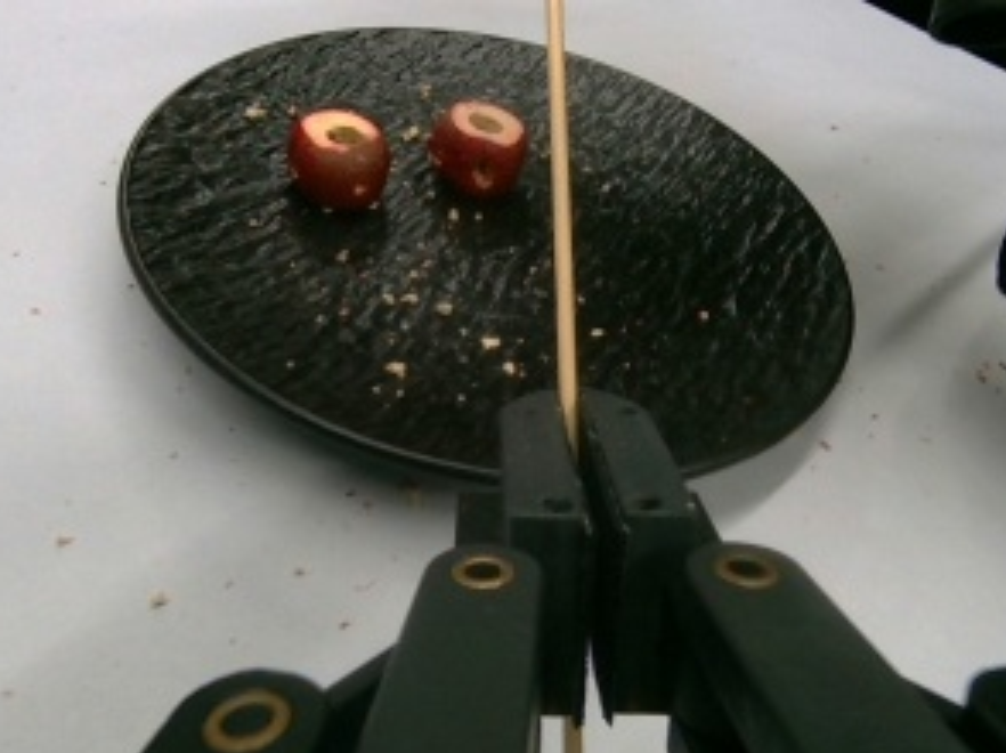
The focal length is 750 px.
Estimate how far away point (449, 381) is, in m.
0.18
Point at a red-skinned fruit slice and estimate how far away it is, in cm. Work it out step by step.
Location: (337, 142)
Endpoints: (289, 160), (388, 160)
Size in the image = 388 - 289 = 99 px
True size ≈ 2.8 cm
Distance from the camera = focal length × true size / size in the image = 750 × 2.8 / 99 = 21.2 cm
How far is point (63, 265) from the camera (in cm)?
19.8
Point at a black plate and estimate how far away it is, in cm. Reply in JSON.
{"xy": [316, 299], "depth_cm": 18.8}
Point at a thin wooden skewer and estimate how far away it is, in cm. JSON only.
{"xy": [573, 412], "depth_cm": 10.4}
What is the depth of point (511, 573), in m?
0.07
